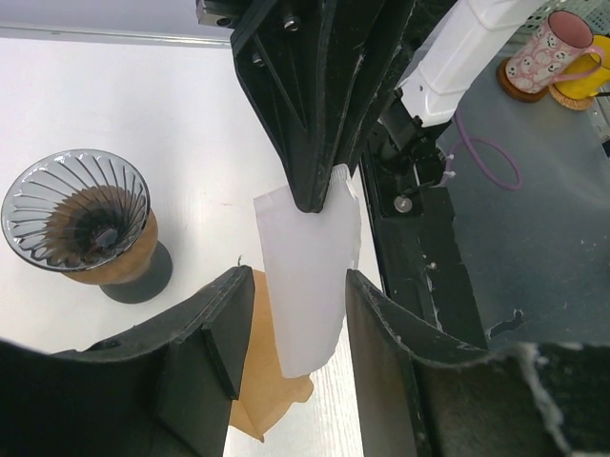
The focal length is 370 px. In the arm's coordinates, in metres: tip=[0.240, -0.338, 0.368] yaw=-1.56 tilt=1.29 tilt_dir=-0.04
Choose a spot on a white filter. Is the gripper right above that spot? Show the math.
White filter: pixel (310, 249)
Where the gripper would land: (281, 303)
Gap right in the picture ≈ 0.009 m
Gap up in the picture ≈ 0.020 m
Picture right, in the arm's axes = (cos(yaw), sin(yaw)) = (cos(-1.56), sin(-1.56)) = (0.011, -1.000)
Picture up, in the arm's axes = (-sin(yaw), cos(yaw)) = (1.000, 0.011)
Move = gap right · picture right + gap up · picture up = 0.009 · (0.011, -1.000) + 0.020 · (1.000, 0.011) = (0.020, -0.009) m
Target = tip + move = (0.240, -0.338) + (0.020, -0.009) = (0.260, -0.347) m
Length of the move = √(0.020² + (-0.009)²) = 0.022 m
Lined up (within 0.02 m)? 0.022 ≥ 0.02, so no
